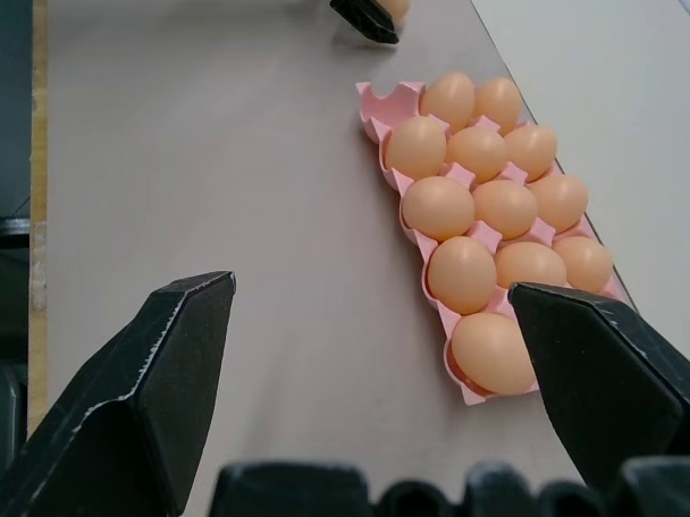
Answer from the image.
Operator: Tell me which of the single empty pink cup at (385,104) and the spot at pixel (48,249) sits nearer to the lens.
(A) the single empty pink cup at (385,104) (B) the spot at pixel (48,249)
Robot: (B) the spot at pixel (48,249)
